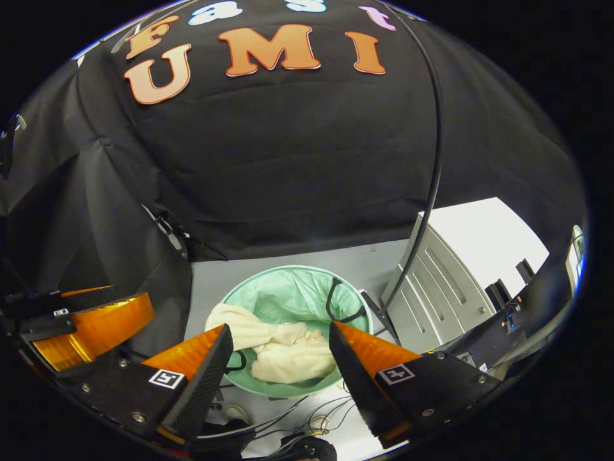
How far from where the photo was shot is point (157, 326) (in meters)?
0.682

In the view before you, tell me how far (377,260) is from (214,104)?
1.174 m

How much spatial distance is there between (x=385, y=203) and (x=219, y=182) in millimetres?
832

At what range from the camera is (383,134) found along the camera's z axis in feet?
2.597

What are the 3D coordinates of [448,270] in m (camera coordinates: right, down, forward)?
(0.406, 0.120, 0.467)

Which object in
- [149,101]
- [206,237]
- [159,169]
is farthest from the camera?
[206,237]

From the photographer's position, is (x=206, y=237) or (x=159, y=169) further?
(x=206, y=237)

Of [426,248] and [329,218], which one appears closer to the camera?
[426,248]

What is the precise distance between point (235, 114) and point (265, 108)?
0.385 ft

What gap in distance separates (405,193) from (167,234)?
1.308 meters

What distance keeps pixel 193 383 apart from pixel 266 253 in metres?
1.072

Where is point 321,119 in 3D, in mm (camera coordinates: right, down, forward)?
(76, -505, 717)

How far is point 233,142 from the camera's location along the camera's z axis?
72.0 cm

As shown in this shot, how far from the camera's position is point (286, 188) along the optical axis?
0.899 m

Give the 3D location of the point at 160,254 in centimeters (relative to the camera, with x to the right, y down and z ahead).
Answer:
(-74.9, 14.0, 85.9)

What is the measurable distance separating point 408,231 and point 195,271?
135.1 centimetres

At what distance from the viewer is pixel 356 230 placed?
1.123 metres

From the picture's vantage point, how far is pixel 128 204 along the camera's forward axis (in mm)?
674

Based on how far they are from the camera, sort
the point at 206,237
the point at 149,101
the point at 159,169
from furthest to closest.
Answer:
1. the point at 206,237
2. the point at 159,169
3. the point at 149,101

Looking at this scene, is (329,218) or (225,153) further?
(329,218)

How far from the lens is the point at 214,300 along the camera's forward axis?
0.950 m

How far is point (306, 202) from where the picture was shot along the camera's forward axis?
960 mm

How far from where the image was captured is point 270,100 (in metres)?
0.633
